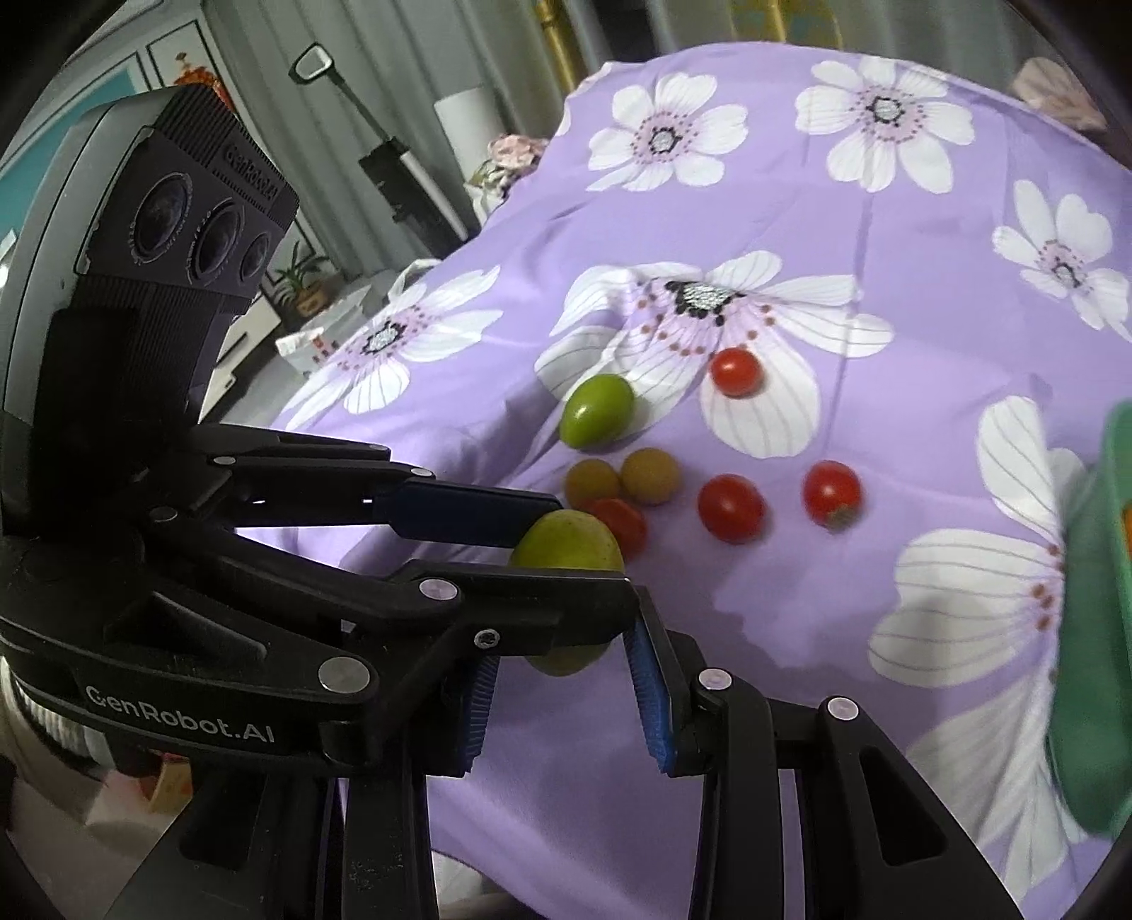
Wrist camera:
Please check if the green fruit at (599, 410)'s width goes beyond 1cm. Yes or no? Yes
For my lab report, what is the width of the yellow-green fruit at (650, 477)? 2.6cm
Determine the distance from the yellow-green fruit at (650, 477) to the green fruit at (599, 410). 4.5cm
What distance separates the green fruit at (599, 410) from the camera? 20.5cm
